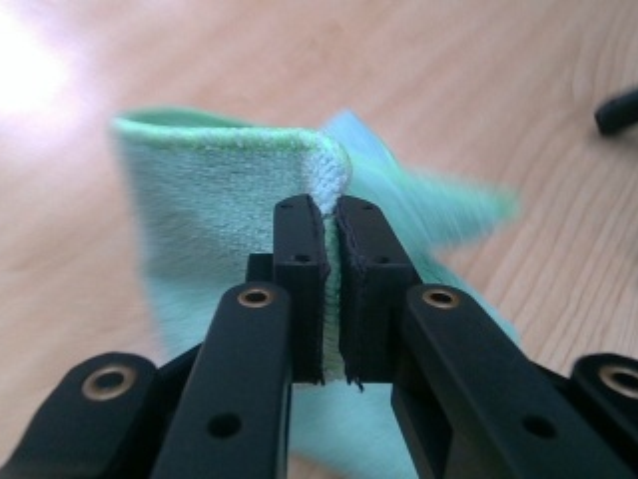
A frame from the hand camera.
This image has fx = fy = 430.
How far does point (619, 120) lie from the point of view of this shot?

Roughly 263 millimetres.

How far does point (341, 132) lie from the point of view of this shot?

Roughly 255 millimetres.

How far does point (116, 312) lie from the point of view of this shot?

Roughly 189 millimetres.

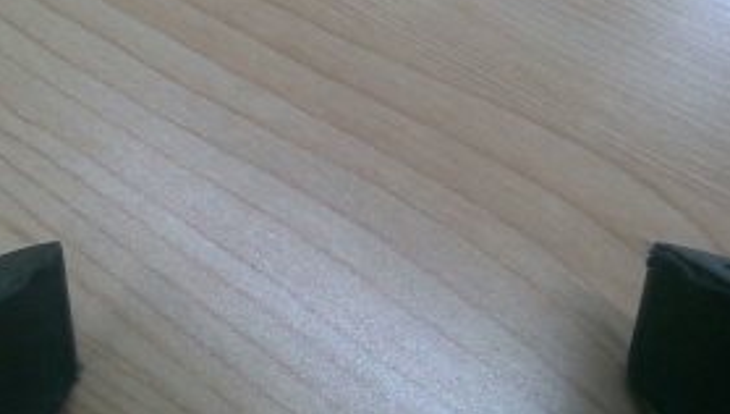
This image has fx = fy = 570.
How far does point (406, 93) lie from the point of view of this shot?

Roughly 126 millimetres.

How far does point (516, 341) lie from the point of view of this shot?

Roughly 102 millimetres.

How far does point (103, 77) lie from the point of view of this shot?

Roughly 120 millimetres.

